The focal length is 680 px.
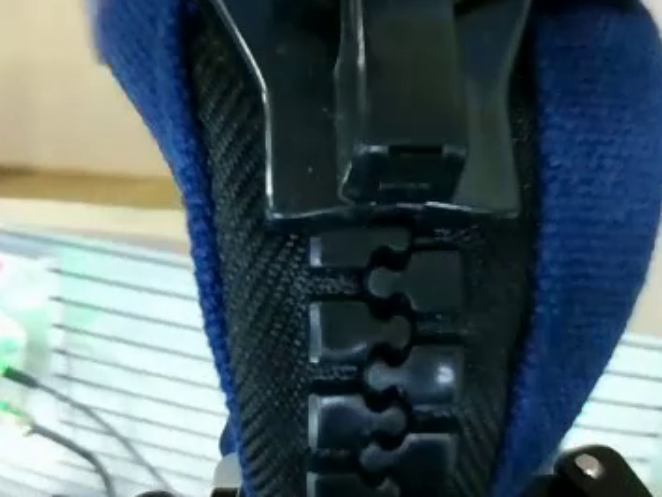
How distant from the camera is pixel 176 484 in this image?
0.679 m

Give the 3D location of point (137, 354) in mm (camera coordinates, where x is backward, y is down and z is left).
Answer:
(-621, 101, 183)

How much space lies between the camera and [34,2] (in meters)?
0.361

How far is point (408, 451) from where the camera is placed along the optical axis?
62 millimetres

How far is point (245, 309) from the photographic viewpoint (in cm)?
6.1

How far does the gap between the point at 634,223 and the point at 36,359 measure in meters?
0.663

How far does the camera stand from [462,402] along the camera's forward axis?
63 mm

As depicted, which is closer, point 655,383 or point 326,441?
point 326,441

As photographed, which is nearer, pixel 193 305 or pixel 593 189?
pixel 593 189

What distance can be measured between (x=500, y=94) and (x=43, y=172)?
39.0cm

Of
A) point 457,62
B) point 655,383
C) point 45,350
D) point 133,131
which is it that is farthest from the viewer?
point 45,350

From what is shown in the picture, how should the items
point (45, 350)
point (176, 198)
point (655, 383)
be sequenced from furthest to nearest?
point (45, 350)
point (655, 383)
point (176, 198)

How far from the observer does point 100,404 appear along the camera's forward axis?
0.652 meters

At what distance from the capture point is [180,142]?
61 mm

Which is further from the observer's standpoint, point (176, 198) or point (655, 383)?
point (655, 383)

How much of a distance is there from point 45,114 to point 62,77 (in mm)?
27

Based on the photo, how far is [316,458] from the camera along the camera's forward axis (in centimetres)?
6.3

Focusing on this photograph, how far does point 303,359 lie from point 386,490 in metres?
0.016

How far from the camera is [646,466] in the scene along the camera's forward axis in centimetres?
57.4

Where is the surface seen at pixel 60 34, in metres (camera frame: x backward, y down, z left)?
(-0.367, -0.127, 0.159)

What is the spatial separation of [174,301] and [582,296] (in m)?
0.556

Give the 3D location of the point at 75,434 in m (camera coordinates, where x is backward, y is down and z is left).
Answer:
(-0.673, 0.200, 0.271)
